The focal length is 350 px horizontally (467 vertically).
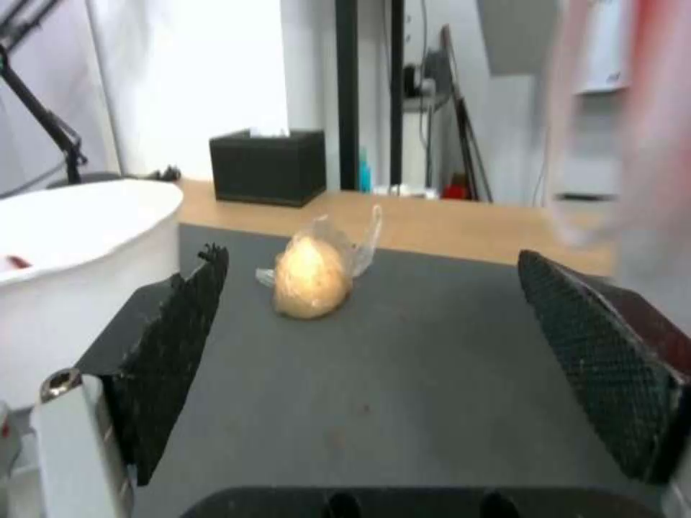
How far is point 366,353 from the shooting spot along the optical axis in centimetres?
32.1

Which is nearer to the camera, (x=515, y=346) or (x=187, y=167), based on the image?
(x=515, y=346)

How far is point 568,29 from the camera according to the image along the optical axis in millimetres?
188

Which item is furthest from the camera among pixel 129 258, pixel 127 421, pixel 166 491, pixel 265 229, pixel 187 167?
pixel 187 167

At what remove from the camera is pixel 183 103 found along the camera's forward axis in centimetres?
85.7

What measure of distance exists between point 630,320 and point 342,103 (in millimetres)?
817

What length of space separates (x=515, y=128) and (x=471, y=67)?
18.81 inches

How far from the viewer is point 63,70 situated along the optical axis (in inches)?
35.49

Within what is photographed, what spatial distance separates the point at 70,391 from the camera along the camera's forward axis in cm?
6.5

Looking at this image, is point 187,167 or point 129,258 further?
point 187,167

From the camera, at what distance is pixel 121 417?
0.235ft

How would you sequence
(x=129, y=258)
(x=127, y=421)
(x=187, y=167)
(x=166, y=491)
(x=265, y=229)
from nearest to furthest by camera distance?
(x=127, y=421)
(x=166, y=491)
(x=129, y=258)
(x=265, y=229)
(x=187, y=167)

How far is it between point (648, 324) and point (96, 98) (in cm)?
113.5

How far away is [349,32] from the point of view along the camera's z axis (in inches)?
31.20

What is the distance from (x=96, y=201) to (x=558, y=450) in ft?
1.653

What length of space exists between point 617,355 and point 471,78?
289.3 centimetres

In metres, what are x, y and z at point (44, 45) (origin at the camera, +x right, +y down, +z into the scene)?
(-0.779, -0.403, 0.900)

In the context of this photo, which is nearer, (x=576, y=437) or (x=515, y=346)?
(x=576, y=437)

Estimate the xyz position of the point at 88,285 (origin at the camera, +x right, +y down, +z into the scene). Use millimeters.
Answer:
(-192, 17, 258)

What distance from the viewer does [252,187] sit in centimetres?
69.3

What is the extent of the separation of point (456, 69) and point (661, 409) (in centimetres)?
289.6

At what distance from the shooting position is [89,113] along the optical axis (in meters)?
0.916

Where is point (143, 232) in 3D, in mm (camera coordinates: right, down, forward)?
(-168, -14, 287)
